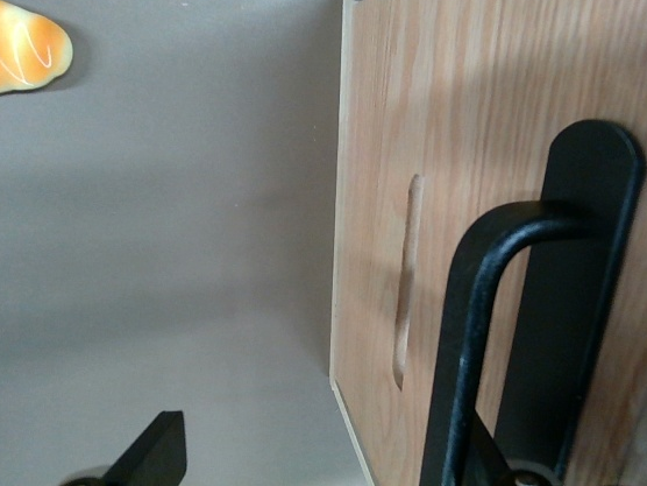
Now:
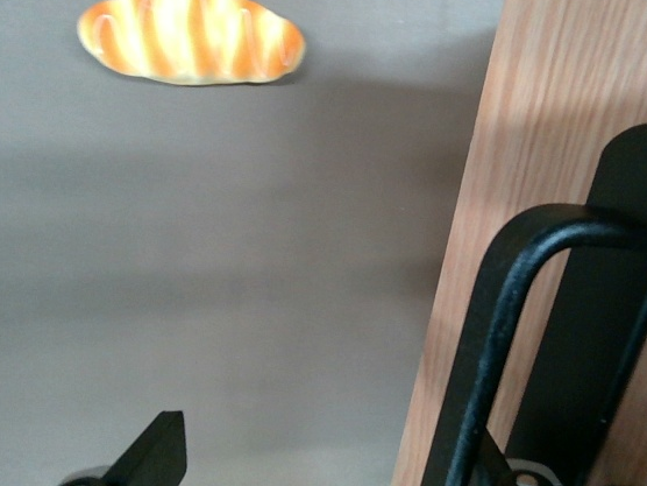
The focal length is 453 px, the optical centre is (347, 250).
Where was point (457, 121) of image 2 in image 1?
[276, 105]
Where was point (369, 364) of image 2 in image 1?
[240, 369]
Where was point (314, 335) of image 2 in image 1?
[171, 348]
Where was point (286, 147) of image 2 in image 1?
[87, 156]
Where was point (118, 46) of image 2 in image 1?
out of view
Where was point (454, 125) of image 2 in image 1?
[273, 109]
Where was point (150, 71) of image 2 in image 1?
out of view
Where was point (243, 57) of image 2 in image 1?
out of view
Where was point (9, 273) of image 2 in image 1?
out of view
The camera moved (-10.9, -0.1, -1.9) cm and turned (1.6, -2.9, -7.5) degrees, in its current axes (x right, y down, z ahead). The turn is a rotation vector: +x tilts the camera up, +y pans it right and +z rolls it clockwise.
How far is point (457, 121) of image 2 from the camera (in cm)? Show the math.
Match in image 1: (276, 105)
Lens distortion: small
With the camera's turn undone = (276, 105) rotated by (-1.6, 2.9, 7.5) degrees = (318, 113)
Disparity in x = 318 - 457 = -139 px
Pixels from centre = 318 - 347 = -29 px
Depth = (focal length * move right - pixels from centre * move ahead) / disparity = (453 * (-10.9) - (-29) * (-1.9)) / (-139) = (-4937.7 - 55.1) / (-139) = -4992.8 / (-139) = 35.9 cm
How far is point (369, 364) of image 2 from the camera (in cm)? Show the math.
Match in image 1: (240, 369)
Lens distortion: small
With the camera's turn undone = (240, 369) rotated by (-1.6, 2.9, 7.5) degrees = (248, 368)
Disparity in x = 248 - 369 = -121 px
Pixels from centre = 248 - 347 = -99 px
Depth = (focal length * move right - pixels from centre * move ahead) / disparity = (453 * (-10.9) - (-99) * (-1.9)) / (-121) = (-4937.7 - 188.1) / (-121) = -5125.8 / (-121) = 42.4 cm
